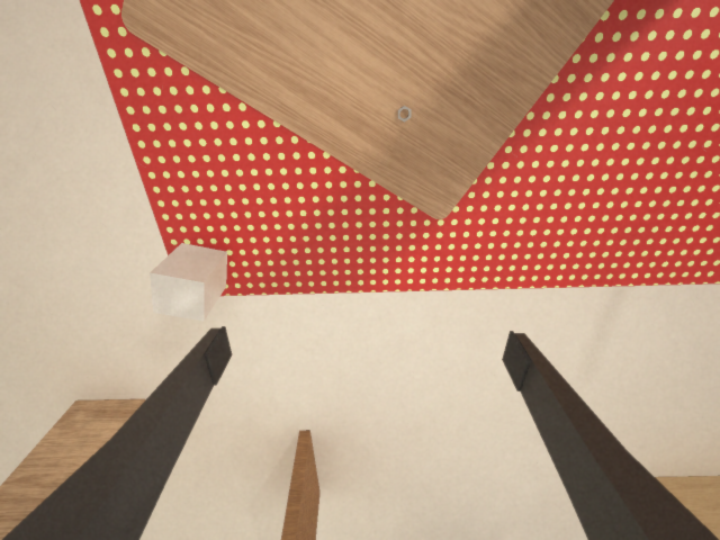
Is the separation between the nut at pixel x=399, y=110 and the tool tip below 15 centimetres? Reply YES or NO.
NO
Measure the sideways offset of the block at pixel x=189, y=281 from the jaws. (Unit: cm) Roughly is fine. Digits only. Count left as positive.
14
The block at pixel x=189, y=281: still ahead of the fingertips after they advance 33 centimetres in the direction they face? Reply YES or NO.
NO
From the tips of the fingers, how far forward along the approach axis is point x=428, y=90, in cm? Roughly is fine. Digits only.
19
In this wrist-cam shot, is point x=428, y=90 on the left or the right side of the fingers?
right
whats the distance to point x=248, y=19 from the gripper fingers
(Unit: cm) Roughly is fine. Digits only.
23
